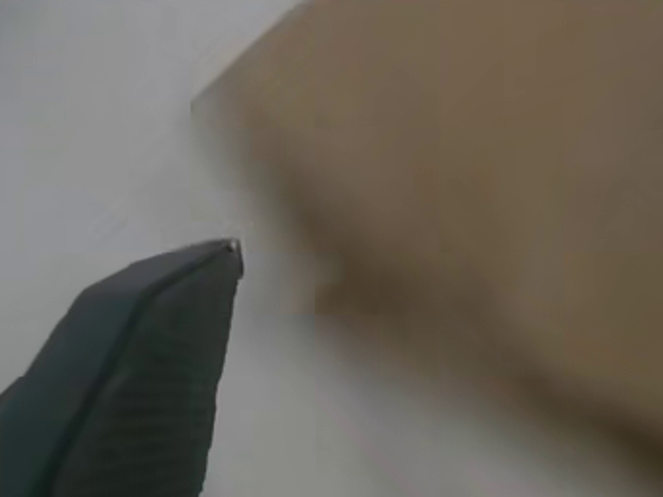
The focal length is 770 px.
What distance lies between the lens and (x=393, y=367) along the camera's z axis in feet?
0.706

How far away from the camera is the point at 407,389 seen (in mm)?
210

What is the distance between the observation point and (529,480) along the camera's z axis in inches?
7.23

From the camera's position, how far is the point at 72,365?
0.228 feet

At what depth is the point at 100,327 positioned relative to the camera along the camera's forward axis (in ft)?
0.242

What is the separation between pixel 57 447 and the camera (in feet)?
0.203

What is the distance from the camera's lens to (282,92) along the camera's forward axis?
0.177 metres

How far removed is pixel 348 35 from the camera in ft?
0.607
